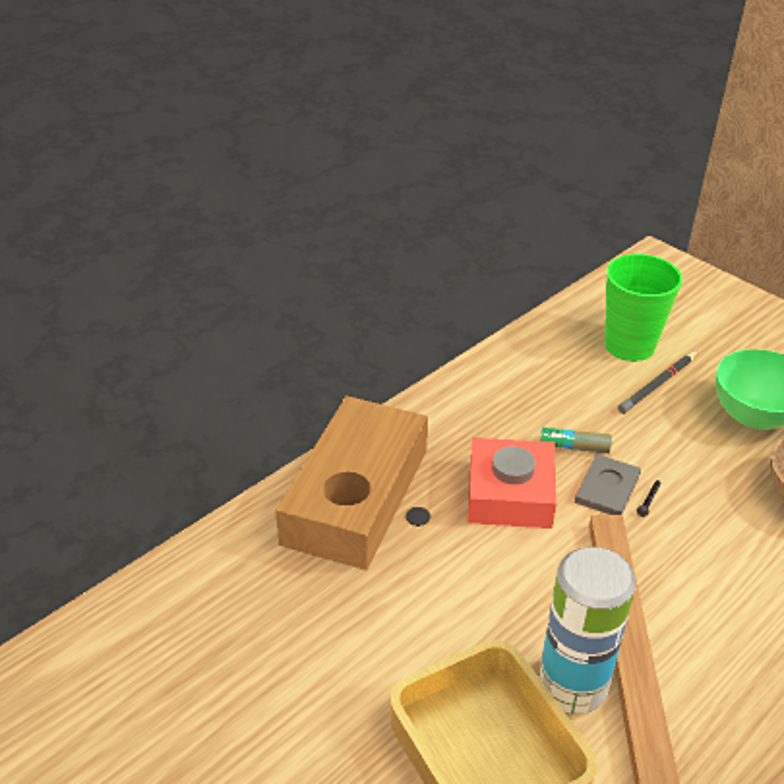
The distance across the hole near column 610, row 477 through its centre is 2.2 cm.
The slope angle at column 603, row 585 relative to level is 0°.
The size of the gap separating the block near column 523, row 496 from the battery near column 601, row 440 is 2.1 cm.
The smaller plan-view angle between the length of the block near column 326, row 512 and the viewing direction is 20°.
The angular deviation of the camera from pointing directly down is 50°.
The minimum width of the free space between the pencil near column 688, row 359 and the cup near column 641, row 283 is 2.6 cm.
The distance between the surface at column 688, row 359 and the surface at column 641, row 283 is 9.2 cm.
